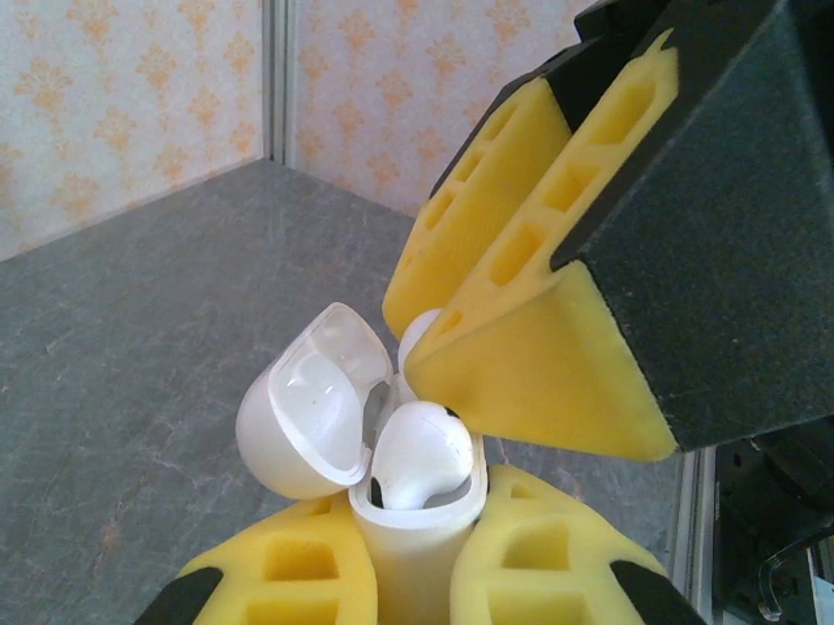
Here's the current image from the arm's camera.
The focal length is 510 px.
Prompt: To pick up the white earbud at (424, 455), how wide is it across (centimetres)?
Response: 1.5

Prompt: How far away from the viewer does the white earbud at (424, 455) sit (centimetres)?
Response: 7.4

